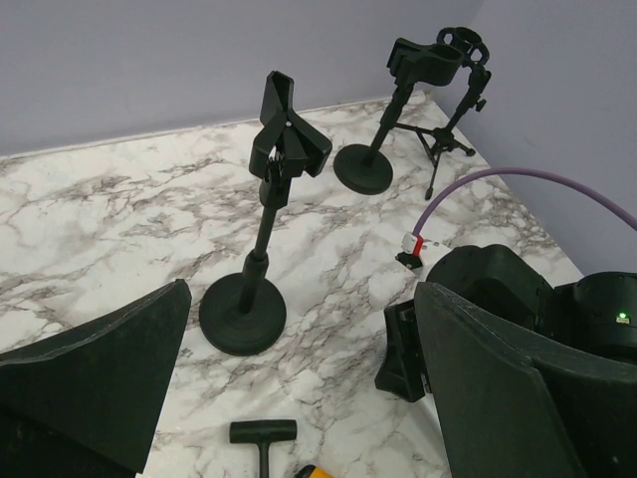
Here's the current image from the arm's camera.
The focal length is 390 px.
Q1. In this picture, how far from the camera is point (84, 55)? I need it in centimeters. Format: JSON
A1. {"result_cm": 48.7}

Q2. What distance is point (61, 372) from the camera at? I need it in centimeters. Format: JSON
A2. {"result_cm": 7.7}

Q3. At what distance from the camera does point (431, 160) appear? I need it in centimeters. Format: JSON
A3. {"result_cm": 74.2}

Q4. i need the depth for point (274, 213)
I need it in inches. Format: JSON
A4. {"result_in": 12.5}

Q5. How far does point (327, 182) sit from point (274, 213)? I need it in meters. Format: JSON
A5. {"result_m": 0.359}

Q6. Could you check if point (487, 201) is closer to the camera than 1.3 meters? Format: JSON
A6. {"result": true}

